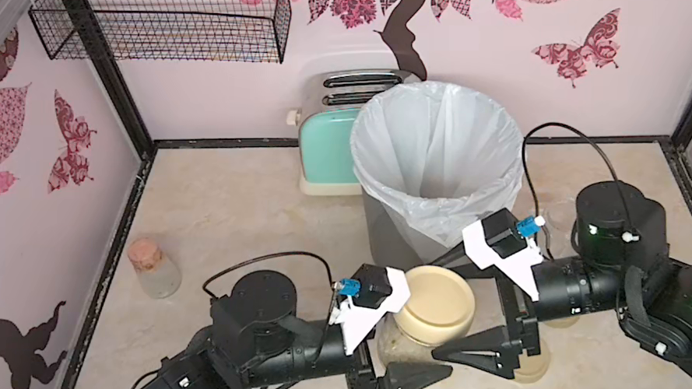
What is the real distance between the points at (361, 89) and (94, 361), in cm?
65.0
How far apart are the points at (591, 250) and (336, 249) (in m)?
0.627
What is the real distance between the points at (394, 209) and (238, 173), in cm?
51.4
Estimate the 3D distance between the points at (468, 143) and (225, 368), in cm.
58.3
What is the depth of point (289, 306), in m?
0.488
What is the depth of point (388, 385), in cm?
52.5
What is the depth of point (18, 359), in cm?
84.0
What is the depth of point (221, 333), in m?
0.488
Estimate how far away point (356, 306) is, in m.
0.510
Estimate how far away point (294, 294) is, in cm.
50.1
